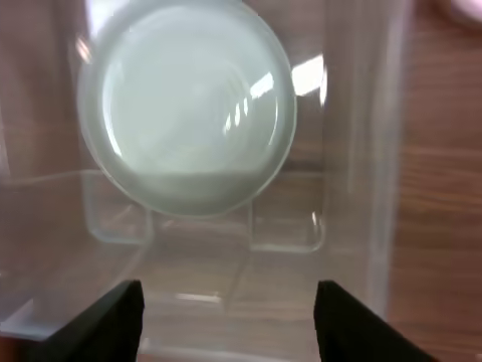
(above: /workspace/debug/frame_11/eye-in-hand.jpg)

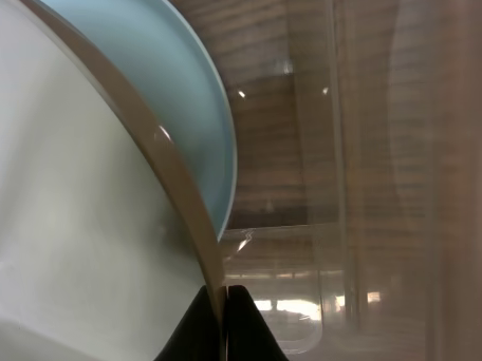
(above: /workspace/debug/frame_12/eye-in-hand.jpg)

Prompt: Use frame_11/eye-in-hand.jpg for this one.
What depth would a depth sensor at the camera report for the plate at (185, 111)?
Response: 11.4 in.

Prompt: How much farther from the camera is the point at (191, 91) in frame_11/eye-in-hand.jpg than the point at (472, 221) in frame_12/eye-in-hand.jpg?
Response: 4.1 in.

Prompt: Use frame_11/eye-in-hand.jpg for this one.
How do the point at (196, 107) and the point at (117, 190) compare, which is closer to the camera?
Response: The point at (196, 107).

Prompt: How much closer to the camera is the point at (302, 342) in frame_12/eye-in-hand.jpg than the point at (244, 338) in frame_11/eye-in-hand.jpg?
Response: 5.0 in.

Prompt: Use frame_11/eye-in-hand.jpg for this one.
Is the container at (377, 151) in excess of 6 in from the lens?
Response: Yes.

